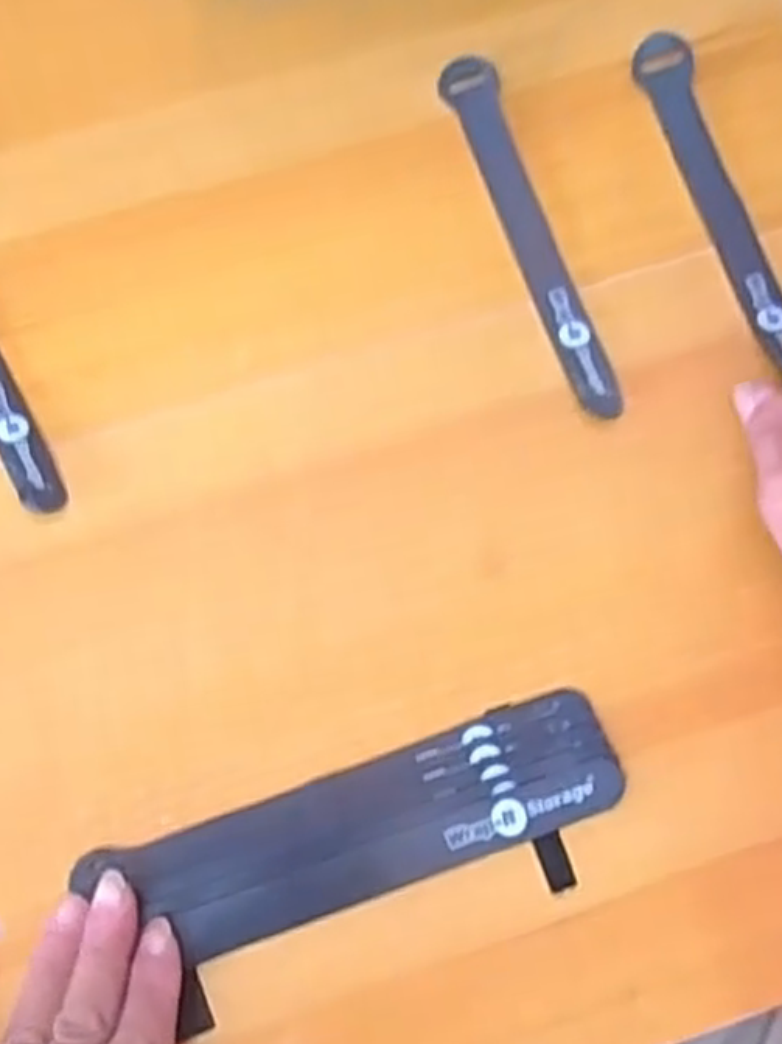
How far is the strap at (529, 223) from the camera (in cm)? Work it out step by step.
Edges: (458, 57), (598, 419)
Physical size ≈ 17.1 cm
Apparent size = √((598 − 458)² + (419 − 57)²) = 388 px
Focal length ≈ 1070 px
Depth = focal length × physical size / apparent size = 1070 × 17.1 / 388 = 47.2 cm
